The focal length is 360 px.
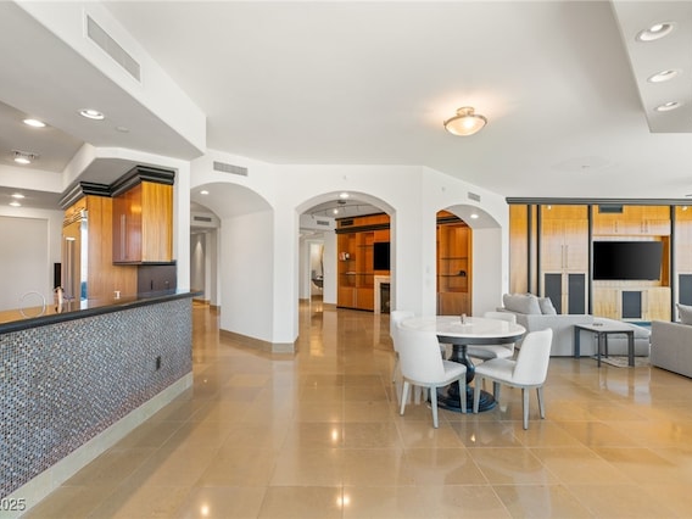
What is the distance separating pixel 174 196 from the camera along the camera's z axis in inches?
173

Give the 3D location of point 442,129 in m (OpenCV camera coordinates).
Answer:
(1.17, -1.57, 4.34)

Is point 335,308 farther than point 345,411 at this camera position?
Yes

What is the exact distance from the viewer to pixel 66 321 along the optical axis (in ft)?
8.05

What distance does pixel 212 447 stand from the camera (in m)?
2.88

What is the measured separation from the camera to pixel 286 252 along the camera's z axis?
19.6 ft

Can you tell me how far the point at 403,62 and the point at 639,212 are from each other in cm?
897

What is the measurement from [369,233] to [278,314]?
21.2 ft

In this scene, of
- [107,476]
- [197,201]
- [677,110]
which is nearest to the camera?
[107,476]

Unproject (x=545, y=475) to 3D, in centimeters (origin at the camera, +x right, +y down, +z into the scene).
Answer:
(139, 151, 251)

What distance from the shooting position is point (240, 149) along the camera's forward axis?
16.8 ft

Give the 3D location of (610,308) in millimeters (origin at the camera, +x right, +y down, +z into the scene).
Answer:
(6435, 1198, 8709)

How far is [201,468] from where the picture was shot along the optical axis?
2.59m

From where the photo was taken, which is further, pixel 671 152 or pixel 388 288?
pixel 388 288

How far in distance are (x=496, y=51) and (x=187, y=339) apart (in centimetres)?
421

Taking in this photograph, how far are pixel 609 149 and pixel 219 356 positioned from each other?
6.58 m

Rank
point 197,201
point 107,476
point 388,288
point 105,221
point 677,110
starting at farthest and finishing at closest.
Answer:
point 388,288 > point 197,201 > point 105,221 > point 677,110 > point 107,476

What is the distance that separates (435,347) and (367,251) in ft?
28.7

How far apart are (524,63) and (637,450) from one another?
324 centimetres

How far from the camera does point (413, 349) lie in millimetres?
3342

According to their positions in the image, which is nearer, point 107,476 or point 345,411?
point 107,476

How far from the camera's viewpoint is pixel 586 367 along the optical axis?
5210mm

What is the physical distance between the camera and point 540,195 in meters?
8.49
